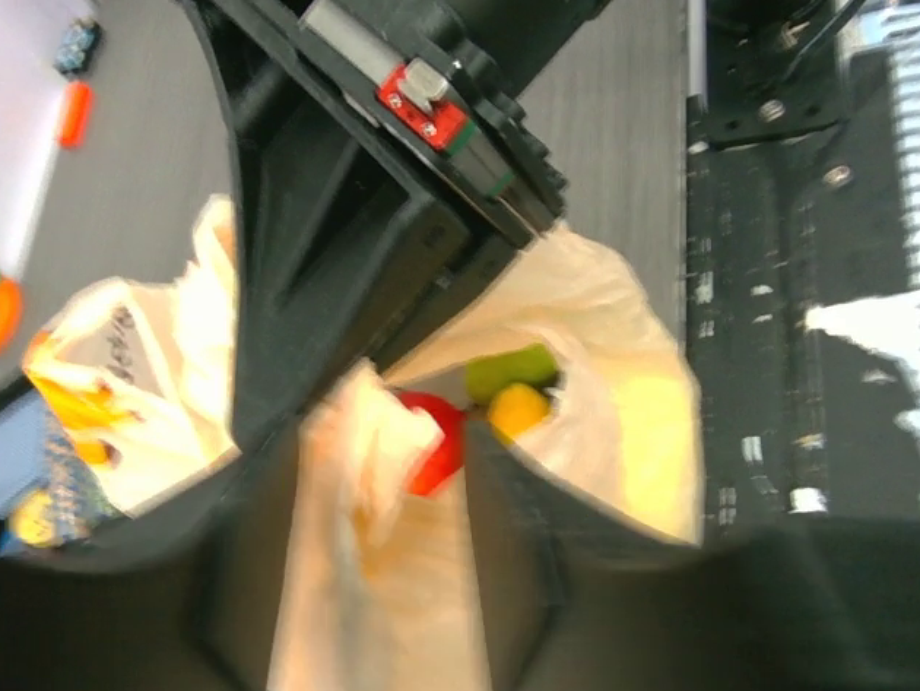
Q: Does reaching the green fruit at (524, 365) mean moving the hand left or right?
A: right
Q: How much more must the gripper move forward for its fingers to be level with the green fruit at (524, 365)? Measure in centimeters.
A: 14.2 centimeters
